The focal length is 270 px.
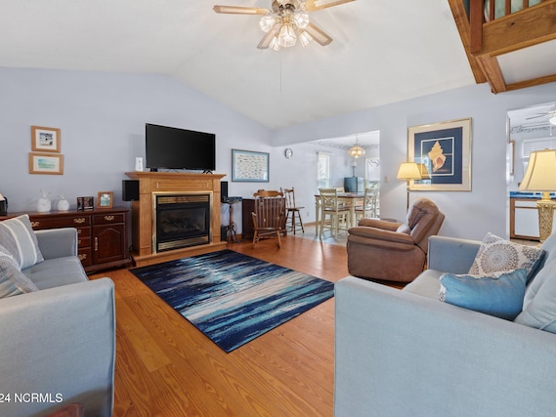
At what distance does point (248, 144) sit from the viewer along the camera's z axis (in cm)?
550

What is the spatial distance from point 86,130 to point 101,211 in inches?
47.6

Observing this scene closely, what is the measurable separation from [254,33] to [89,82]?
234cm

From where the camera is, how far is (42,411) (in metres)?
0.98

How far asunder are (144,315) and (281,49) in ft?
11.0

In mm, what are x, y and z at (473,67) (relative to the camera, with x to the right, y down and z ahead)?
(2241, -1610, 2973)

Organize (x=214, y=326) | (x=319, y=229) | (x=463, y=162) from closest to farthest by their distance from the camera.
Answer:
1. (x=214, y=326)
2. (x=463, y=162)
3. (x=319, y=229)

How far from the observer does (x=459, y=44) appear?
2.74m

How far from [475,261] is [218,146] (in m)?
4.40

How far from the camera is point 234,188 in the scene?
5.33 meters

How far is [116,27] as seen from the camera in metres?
2.73

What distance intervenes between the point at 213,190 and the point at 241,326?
9.18 feet

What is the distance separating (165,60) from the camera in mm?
3735

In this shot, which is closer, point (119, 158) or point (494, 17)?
point (494, 17)

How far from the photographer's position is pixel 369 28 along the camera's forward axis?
110 inches

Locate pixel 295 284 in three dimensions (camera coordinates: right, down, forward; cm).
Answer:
(19, 81, 284)

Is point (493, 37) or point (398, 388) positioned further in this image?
point (493, 37)

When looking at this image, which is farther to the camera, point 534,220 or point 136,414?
point 534,220

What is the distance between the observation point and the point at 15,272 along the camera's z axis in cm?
118

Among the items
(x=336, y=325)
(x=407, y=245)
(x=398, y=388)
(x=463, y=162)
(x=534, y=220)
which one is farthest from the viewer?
(x=534, y=220)

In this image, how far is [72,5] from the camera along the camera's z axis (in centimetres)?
229

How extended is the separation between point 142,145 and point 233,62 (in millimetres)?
1851

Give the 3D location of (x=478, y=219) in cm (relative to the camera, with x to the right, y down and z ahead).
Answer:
(260, 14, 337)
